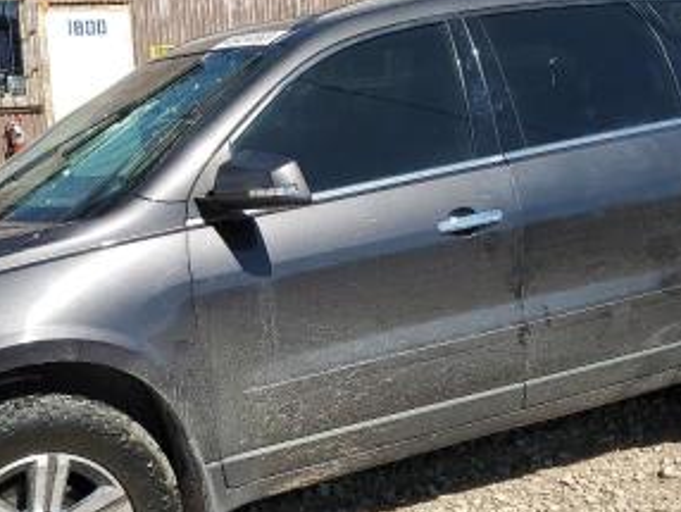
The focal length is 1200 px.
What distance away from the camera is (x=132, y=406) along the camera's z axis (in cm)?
342

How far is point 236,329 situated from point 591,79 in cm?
161

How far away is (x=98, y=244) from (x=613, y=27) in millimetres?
2077

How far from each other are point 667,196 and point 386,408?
1.26 metres

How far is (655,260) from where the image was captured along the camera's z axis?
4130mm

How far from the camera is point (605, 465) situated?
4.48m

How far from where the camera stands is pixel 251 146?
3.60 m

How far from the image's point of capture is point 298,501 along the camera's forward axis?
428 cm

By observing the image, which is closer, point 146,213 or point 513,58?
point 146,213

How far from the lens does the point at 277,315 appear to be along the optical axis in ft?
11.4

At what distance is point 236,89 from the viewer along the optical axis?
3679mm

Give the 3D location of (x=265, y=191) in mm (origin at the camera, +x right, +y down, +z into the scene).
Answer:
(-208, -175, 3328)

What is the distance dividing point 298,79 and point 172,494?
131 centimetres

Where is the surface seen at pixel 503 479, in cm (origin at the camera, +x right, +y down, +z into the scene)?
(60, 82, 439)

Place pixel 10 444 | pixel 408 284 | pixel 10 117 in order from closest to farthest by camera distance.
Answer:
pixel 10 444
pixel 408 284
pixel 10 117

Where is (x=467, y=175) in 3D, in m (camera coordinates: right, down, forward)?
(0.40, -0.25, 3.83)

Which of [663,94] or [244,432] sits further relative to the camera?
[663,94]

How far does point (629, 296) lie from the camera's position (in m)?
4.09

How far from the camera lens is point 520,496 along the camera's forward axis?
4236mm

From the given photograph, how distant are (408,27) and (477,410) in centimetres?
126

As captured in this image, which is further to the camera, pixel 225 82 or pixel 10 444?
pixel 225 82

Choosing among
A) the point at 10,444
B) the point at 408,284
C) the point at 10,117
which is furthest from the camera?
the point at 10,117

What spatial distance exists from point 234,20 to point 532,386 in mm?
12662
